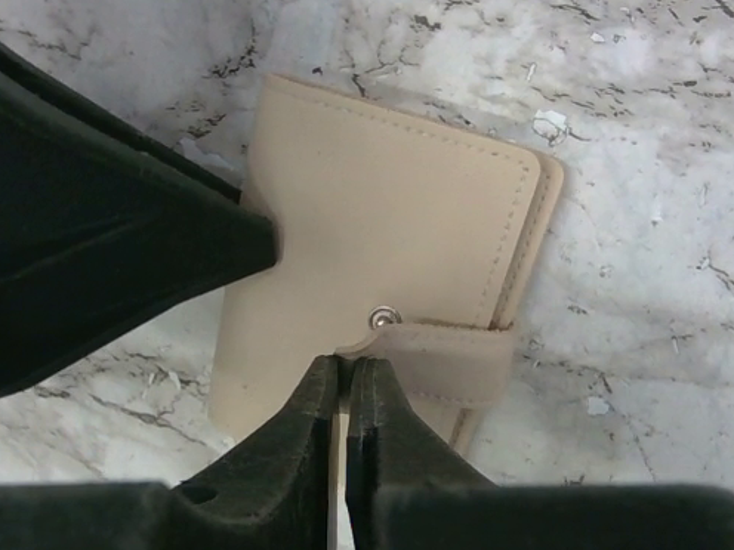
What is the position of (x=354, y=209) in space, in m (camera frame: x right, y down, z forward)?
(-0.003, -0.017, 0.166)

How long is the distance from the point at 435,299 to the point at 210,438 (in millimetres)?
101

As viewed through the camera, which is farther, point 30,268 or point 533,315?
point 533,315

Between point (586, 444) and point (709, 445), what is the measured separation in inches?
1.19

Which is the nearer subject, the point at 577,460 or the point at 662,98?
the point at 662,98

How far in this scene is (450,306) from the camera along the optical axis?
0.163m

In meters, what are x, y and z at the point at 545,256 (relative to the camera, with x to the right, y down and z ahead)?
(0.045, -0.005, 0.161)

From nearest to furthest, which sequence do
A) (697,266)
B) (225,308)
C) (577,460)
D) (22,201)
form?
(22,201)
(697,266)
(577,460)
(225,308)

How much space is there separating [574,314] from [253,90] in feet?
0.341

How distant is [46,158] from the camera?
125 mm

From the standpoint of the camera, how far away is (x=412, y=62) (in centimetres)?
15.9

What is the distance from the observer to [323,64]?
16.7cm

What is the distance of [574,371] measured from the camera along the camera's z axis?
0.166 meters

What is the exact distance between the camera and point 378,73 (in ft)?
0.534

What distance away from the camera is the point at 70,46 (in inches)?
7.57

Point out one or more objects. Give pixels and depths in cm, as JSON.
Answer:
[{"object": "metal stud", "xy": [384, 317], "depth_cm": 16.9}]

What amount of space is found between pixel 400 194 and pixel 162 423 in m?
0.124

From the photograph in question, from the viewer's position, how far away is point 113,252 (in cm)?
14.2
